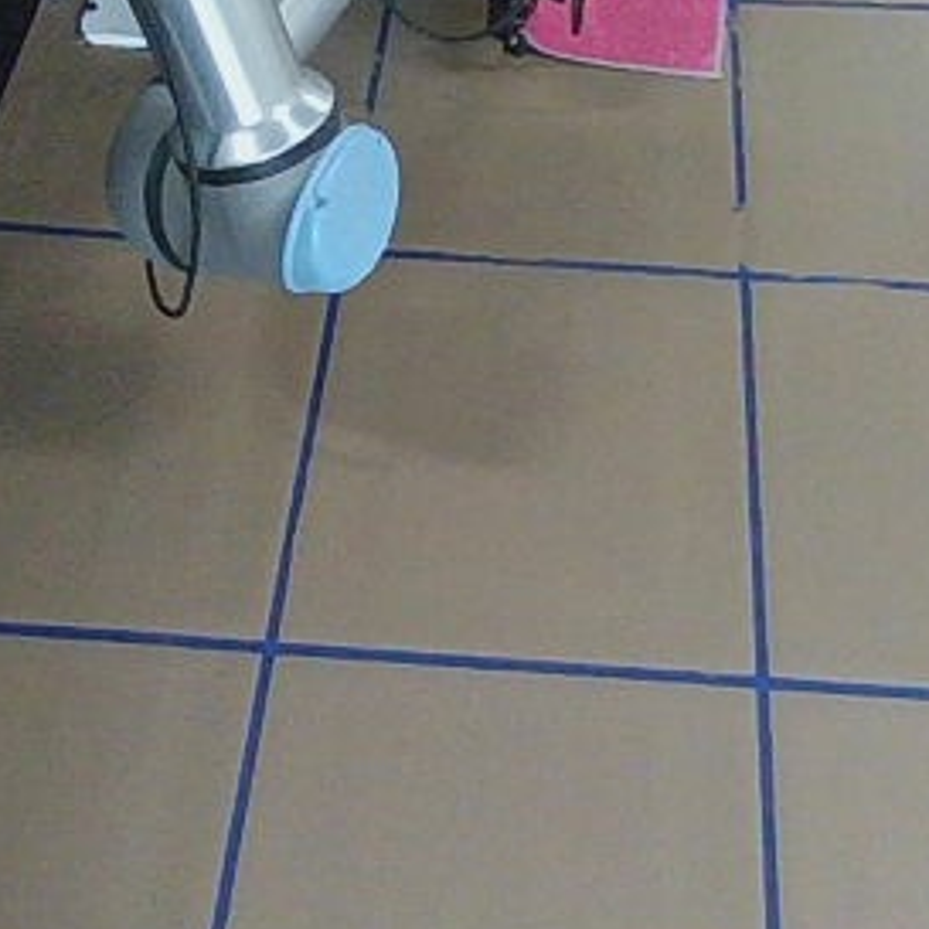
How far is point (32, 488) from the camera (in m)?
1.100
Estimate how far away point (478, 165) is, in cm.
131.5
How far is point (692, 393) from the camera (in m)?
1.161
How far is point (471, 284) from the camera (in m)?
1.228
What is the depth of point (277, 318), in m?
1.204
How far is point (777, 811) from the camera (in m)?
0.951
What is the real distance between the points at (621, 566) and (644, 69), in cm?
58.6
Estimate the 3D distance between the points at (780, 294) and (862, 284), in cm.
8.2
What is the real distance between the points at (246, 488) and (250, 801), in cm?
26.5
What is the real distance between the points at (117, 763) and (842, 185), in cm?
87.7
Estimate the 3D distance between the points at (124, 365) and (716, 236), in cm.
59.2
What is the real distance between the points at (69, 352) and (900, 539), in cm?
77.8
